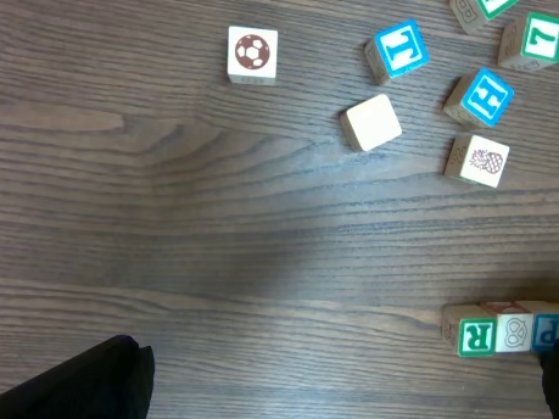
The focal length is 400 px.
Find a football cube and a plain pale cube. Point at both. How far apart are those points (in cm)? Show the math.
Football cube: pixel (252, 54), depth ≈ 24.8 cm
Plain pale cube: pixel (372, 122), depth ≈ 26.4 cm
Offset in the image plane ≈ 8.6 cm
Depth offset = 26.4 − 24.8 = 1.6 cm
Total distance = √(offset in the image plane² + depth offset²) = √(8.6² + 1.6²) = 8.7 cm
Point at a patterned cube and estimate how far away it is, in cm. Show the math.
Location: (478, 158)
Opposite edges: (451, 152), (503, 169)
Size in pixels = √((503 − 451)² + (169 − 152)²) = 55 px
Actual size ≈ 3.9 cm
Distance = focal length × actual size / size in pixels = 400 × 3.9 / 55 = 28.4 cm
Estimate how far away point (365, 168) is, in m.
0.30
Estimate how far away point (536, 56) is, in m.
0.28
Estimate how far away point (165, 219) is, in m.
0.28
